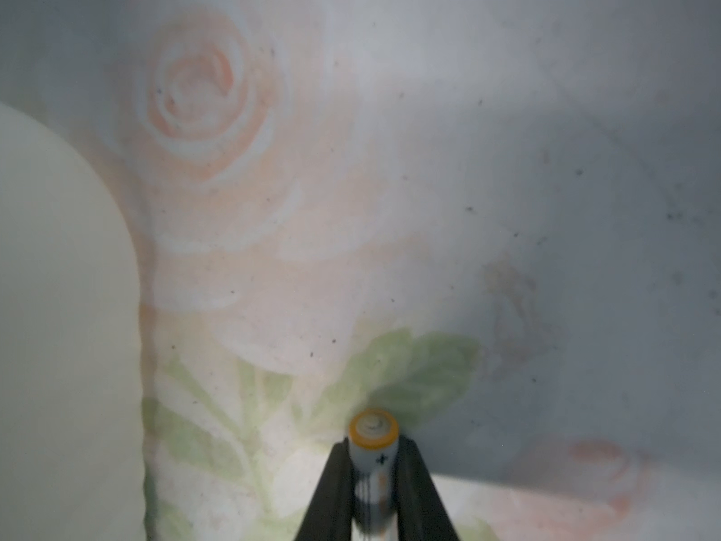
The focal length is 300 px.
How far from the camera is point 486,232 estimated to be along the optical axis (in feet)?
0.256

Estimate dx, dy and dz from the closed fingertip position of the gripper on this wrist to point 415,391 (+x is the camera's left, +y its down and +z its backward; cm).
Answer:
(-1.4, -1.9, 0.4)

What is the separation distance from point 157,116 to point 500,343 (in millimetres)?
113

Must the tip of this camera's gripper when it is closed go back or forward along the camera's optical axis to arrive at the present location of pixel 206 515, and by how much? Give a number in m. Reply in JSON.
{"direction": "forward", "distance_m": 0.022}

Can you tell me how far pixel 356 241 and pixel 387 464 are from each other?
5.6 centimetres

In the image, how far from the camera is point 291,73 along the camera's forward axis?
79 millimetres

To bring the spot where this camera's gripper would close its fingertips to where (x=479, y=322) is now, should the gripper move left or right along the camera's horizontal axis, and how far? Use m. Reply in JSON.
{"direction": "right", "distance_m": 0.031}

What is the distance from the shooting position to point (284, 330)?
0.308ft

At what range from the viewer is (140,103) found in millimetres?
87

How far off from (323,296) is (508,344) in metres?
0.053

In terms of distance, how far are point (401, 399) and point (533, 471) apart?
4.4 centimetres

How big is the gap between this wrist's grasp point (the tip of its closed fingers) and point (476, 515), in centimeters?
4.1

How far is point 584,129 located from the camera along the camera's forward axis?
7.0 centimetres

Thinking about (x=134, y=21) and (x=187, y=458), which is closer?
(x=134, y=21)

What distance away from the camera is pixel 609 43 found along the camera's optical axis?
0.066 meters

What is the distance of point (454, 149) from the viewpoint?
0.248 feet

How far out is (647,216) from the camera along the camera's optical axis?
71 mm

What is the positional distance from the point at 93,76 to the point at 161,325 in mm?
70

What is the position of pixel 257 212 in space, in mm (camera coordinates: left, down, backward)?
(29, -15, -88)

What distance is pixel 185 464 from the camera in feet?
0.368

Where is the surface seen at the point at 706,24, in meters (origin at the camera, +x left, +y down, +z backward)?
(-0.072, -0.047, -0.063)

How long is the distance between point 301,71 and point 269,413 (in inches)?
3.77

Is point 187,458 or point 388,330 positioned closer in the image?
point 388,330

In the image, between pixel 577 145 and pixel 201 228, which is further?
pixel 201 228

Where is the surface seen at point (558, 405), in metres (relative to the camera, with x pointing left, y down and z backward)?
(-0.056, 0.035, -0.084)
